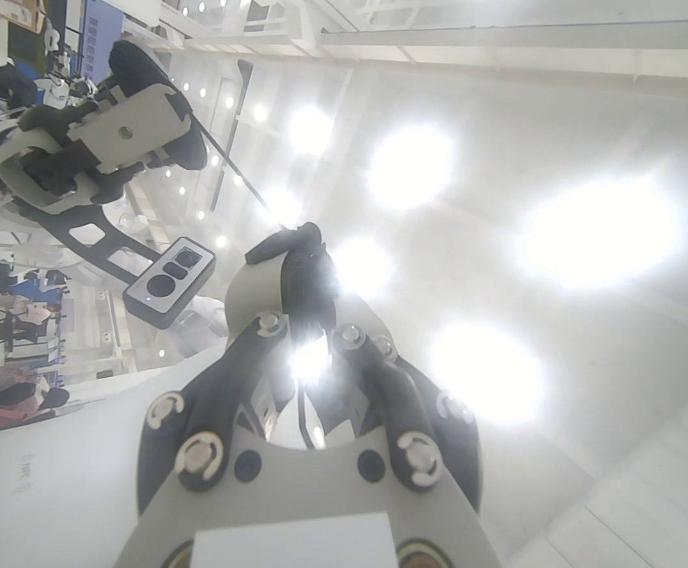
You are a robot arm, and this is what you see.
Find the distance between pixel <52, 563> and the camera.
I'd estimate 0.26 meters.
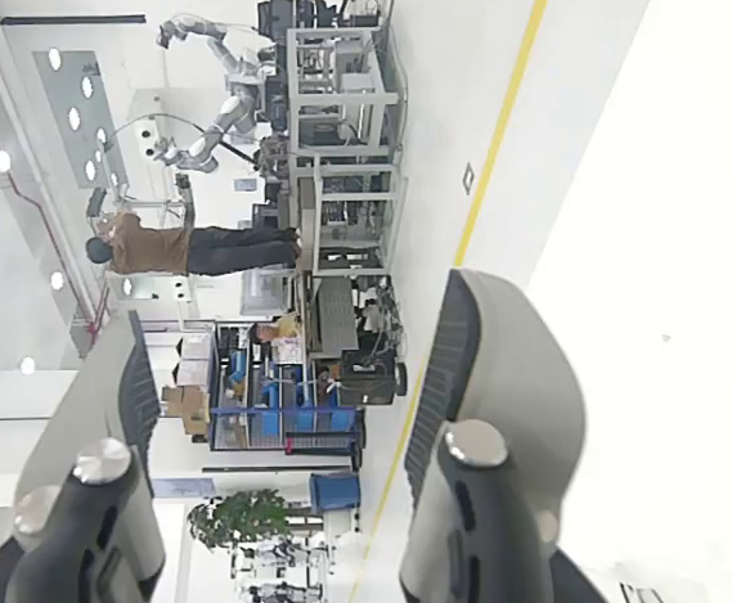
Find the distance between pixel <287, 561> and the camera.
I'd estimate 6.31 meters.
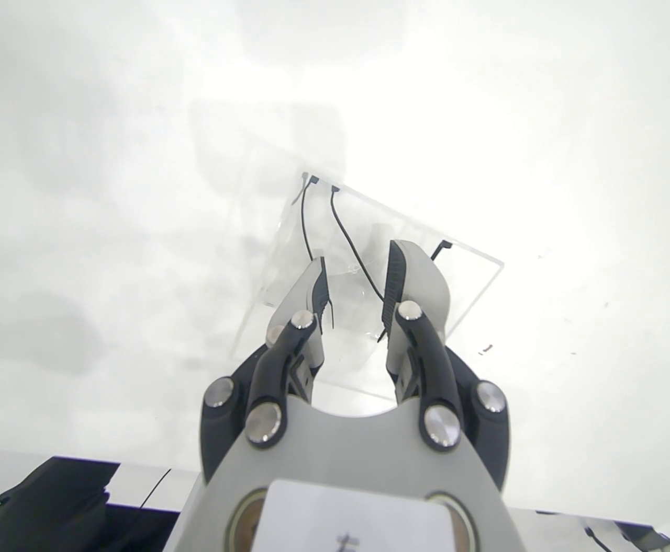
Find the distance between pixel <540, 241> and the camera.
I'd estimate 0.14 meters.
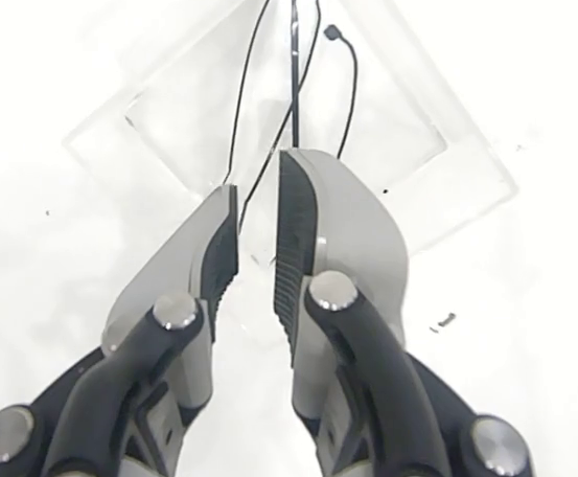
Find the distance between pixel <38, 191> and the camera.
I'd estimate 0.17 meters.
